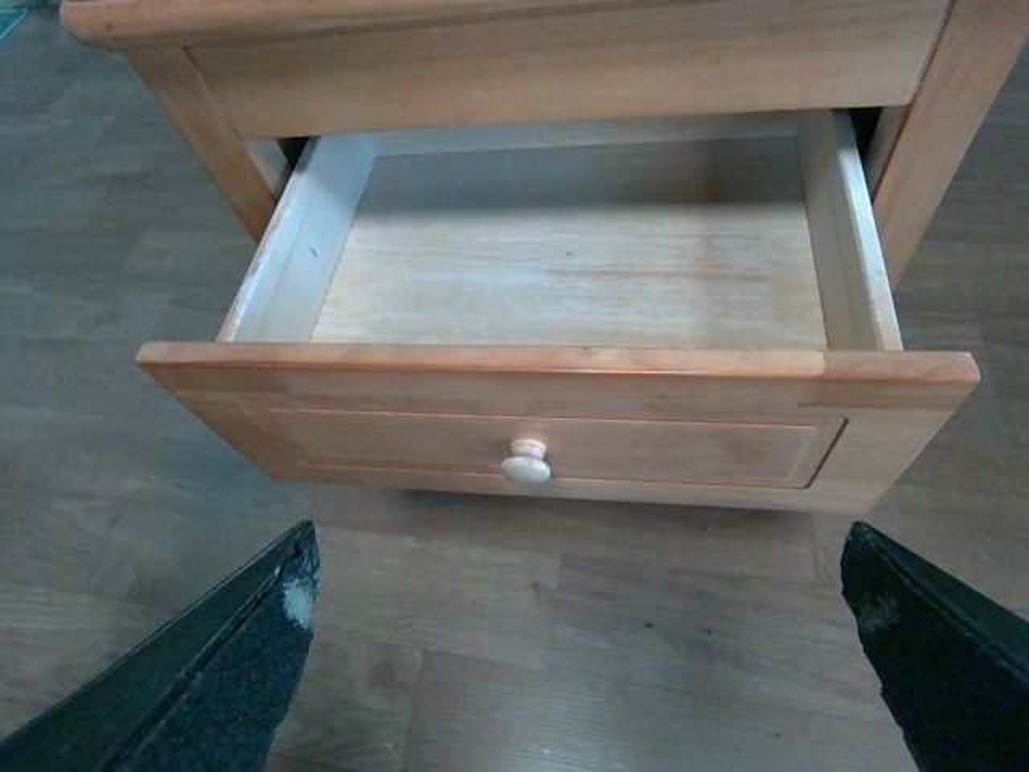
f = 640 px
Operator: In the real world, how wide is the round knob (centimeters)? Just the number.
Robot: 2.1
